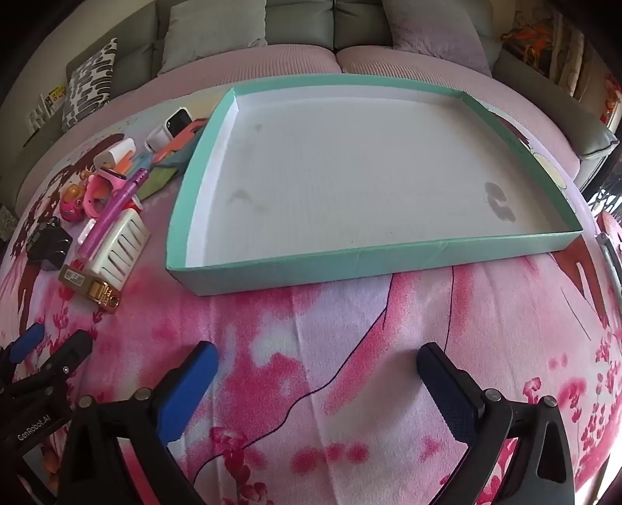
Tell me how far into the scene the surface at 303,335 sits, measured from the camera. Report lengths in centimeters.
About 10.9 cm from the camera.

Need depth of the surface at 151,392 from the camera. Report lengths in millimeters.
That's 63 mm.

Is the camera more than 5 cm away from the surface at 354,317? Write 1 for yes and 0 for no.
1

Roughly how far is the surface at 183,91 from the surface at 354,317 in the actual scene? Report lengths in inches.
I get 20.9 in.

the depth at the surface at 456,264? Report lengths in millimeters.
118 mm, roughly.

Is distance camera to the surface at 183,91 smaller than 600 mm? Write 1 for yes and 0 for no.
1

